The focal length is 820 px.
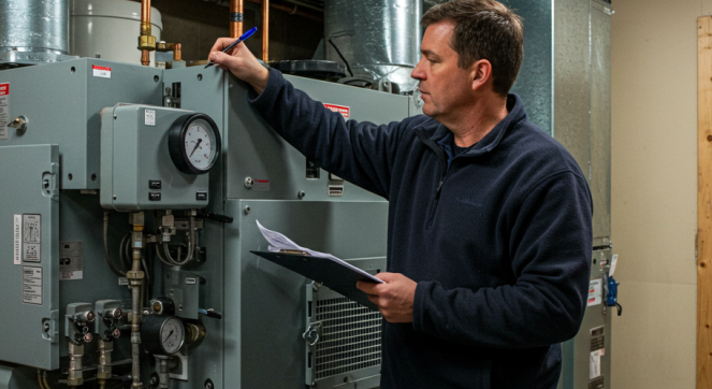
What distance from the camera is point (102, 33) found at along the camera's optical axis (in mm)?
2267

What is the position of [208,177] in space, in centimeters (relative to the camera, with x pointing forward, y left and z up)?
(181, 33, 4)

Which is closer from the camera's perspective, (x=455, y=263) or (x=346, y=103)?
(x=455, y=263)

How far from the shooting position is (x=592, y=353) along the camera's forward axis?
11.3 feet

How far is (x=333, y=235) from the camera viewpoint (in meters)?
2.09

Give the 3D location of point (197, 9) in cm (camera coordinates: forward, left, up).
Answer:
(363, 71, 83)

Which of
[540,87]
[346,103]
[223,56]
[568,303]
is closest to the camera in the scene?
[568,303]

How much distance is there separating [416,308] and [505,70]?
0.53 meters

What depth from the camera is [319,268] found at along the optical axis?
63.8 inches

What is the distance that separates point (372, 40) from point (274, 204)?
119 cm

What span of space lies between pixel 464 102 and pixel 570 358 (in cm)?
189

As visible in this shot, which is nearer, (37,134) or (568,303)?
(568,303)

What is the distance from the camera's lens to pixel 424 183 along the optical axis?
1737 mm

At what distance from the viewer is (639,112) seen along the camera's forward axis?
156 inches

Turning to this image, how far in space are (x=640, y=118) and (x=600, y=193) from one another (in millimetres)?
658

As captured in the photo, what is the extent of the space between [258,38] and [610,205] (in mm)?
1780

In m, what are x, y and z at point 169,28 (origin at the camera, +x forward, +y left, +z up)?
(3.48, 0.80, 0.71)

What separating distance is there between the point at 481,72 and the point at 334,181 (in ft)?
2.01

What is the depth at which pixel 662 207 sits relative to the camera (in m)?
3.91

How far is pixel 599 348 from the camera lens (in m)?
3.50

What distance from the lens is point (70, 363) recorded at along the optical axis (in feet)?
5.70

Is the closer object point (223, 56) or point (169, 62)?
point (223, 56)

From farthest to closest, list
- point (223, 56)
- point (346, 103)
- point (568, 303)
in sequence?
1. point (346, 103)
2. point (223, 56)
3. point (568, 303)
